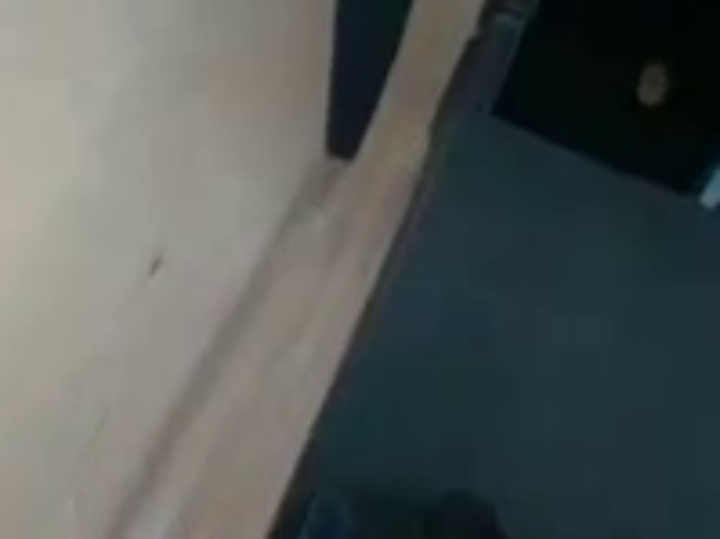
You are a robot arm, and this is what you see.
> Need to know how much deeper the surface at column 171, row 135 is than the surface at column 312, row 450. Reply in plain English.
Close to 3.7 centimetres.
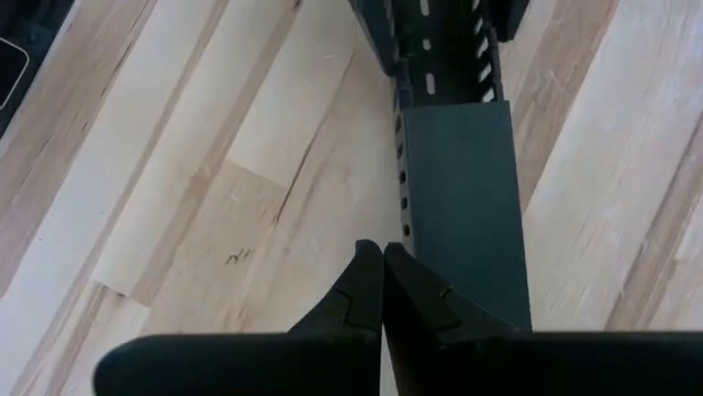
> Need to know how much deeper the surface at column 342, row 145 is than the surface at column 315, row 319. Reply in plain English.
Close to 15.4 centimetres.
